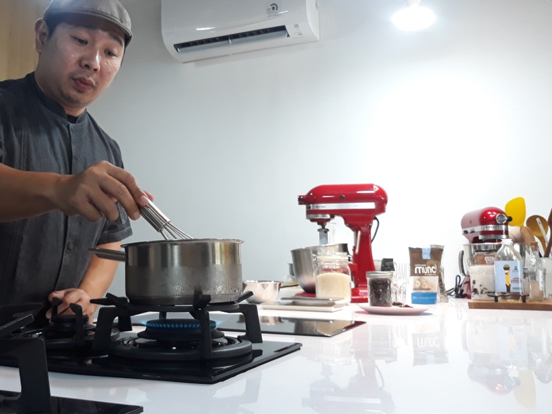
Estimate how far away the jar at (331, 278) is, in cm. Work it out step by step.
Endpoints: (337, 252), (337, 301)
Actual size ≈ 15.9 cm
Size in the image = 301 − 252 = 49 px
Focal length ≈ 540 px
Distance from the camera = focal length × actual size / size in the image = 540 × 15.9 / 49 = 175.2 cm
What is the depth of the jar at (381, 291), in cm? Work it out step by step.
Endpoints: (379, 271), (379, 306)
Actual size ≈ 9.3 cm
Size in the image = 306 − 271 = 35 px
Distance from the camera = focal length × actual size / size in the image = 540 × 9.3 / 35 = 143.5 cm
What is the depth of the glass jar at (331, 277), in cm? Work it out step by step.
Endpoints: (335, 252), (335, 300)
Actual size ≈ 15.6 cm
Size in the image = 300 − 252 = 48 px
Distance from the camera = focal length × actual size / size in the image = 540 × 15.6 / 48 = 175.5 cm
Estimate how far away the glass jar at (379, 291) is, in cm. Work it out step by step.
Endpoints: (379, 271), (379, 306)
Actual size ≈ 9.3 cm
Size in the image = 306 − 271 = 35 px
Distance from the camera = focal length × actual size / size in the image = 540 × 9.3 / 35 = 143.5 cm
